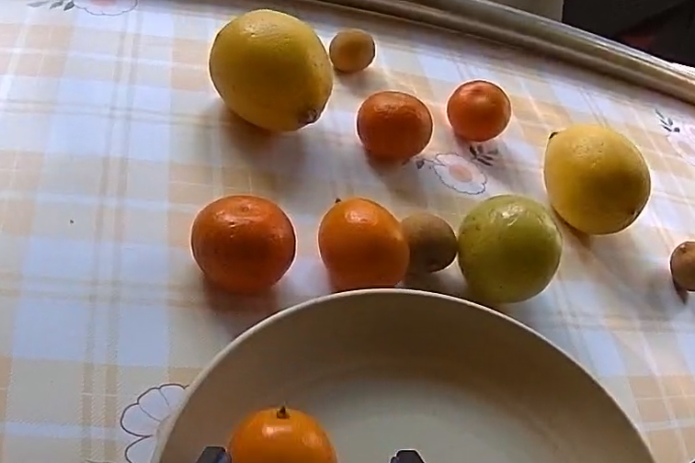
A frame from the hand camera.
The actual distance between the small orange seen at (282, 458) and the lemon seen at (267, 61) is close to 18.7 centimetres.
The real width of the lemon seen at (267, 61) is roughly 5.8 centimetres.
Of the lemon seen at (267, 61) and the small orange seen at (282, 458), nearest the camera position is the small orange.
